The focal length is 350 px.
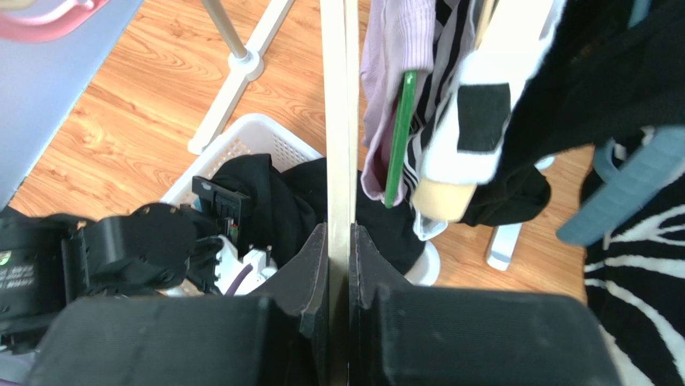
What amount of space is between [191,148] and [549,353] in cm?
61.9

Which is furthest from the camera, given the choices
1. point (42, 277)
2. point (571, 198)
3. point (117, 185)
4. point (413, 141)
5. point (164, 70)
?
point (164, 70)

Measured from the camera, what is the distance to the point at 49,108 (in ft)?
2.135

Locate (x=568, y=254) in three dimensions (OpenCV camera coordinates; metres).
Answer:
(0.342, 0.092, 0.507)

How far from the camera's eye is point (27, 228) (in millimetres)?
262

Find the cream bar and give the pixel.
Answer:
(337, 121)

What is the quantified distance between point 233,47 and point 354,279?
565mm

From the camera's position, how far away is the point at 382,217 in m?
0.478

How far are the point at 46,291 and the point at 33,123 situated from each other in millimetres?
559

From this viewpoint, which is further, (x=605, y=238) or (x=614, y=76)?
(x=605, y=238)

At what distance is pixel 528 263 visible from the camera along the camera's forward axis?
50.9cm

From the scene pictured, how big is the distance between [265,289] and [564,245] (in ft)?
1.838

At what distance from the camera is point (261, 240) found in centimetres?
39.2

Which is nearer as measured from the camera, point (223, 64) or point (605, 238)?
point (605, 238)

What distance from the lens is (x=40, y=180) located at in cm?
62.2

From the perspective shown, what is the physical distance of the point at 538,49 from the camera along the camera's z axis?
12.7 cm

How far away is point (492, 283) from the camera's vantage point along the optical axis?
1.665 ft

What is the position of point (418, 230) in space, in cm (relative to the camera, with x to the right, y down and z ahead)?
(6.8, 3.2, 28.9)
